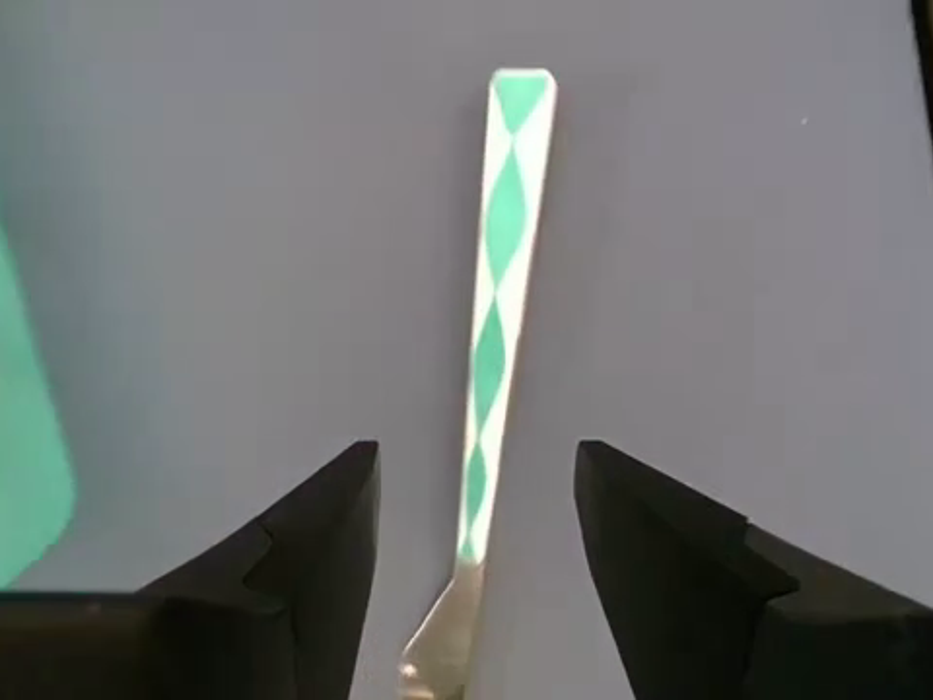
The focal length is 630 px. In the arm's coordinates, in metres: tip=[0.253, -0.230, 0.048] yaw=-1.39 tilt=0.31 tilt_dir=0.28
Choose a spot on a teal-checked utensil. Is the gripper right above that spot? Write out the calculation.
Teal-checked utensil: at (521, 88)
Spot straight below the gripper: (466, 428)
Offset right in the picture ≈ 0.012 m
Offset up in the picture ≈ 0.078 m
Picture right, in the arm's axes = (cos(yaw), sin(yaw)) = (cos(-1.39), sin(-1.39)) = (0.180, -0.984)
Picture up, in the arm's axes = (-sin(yaw), cos(yaw)) = (0.984, 0.180)
Move = offset right * picture right + offset up * picture up = 0.012 * (0.180, -0.984) + 0.078 * (0.984, 0.180) = (0.079, 0.002) m
Target = tip + move = (0.253, -0.230) + (0.079, 0.002) = (0.332, -0.228) m
Length of the move = sqrt(0.079^2 + 0.002^2) = 0.079 m
Lined up (within 0.02 m)? 0.079 >= 0.02, so no
